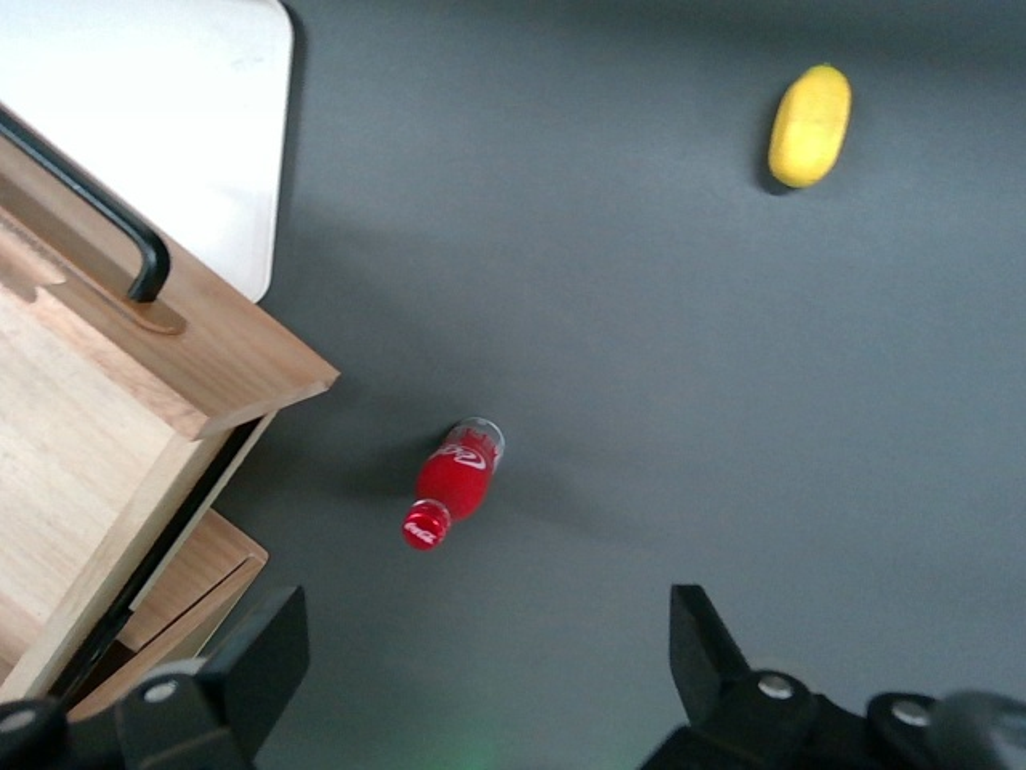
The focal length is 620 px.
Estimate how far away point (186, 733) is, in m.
0.083
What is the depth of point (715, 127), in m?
0.510
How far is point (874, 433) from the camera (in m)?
0.550
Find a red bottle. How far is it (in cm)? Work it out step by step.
Pixel: (454, 480)
Edge pixels: (420, 471), (482, 497)
Apparent size = sqrt((482 - 420)**2 + (497 - 471)**2) = 67 px
Actual size ~ 5.2 cm
Depth = focal length * actual size / apparent size = 620 * 5.2 / 67 = 48.1 cm
